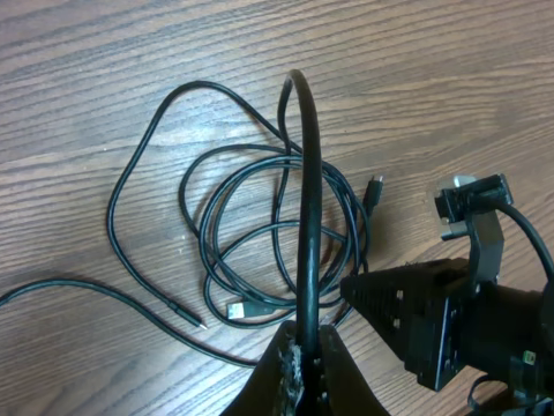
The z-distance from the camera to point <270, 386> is 6 centimetres.
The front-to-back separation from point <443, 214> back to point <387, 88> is 13 centimetres.
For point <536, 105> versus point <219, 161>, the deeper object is point <536, 105>.
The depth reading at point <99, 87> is 29 centimetres.
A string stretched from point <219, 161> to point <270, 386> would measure 27 centimetres.
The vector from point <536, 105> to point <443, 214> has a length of 31 centimetres.
